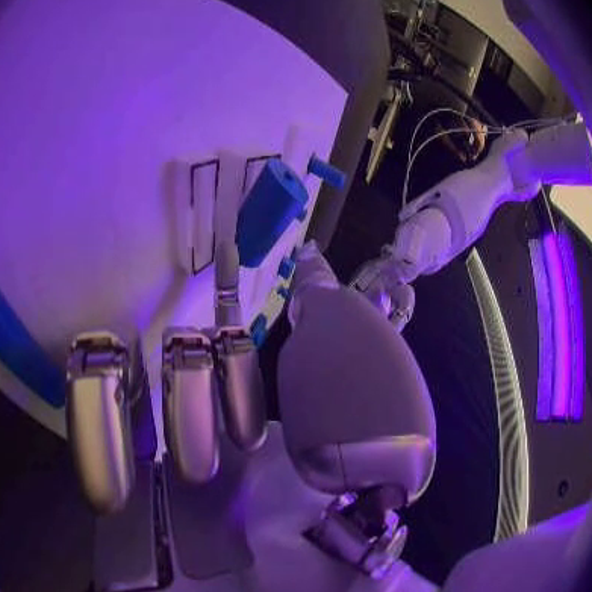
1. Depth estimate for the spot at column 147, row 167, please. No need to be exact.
Approx. 7 cm.
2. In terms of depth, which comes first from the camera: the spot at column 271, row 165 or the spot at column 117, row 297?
The spot at column 117, row 297.
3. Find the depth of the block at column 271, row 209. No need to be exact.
Approx. 12 cm.
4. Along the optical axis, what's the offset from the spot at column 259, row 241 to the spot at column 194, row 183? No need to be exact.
Approx. -5 cm.
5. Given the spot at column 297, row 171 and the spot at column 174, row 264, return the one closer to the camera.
The spot at column 174, row 264.
